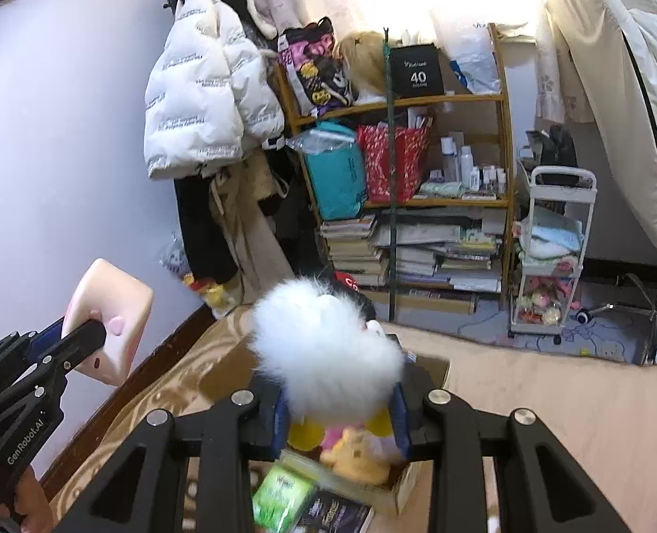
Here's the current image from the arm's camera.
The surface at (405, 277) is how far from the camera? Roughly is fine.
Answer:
1.04 metres, roughly.
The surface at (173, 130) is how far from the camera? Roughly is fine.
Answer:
0.63 metres, roughly.
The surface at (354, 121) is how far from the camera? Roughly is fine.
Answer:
0.85 metres, roughly.
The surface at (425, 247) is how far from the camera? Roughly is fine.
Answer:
0.97 metres, roughly.
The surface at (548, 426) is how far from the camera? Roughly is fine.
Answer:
0.23 metres, roughly.
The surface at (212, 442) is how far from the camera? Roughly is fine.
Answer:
0.06 metres, roughly.
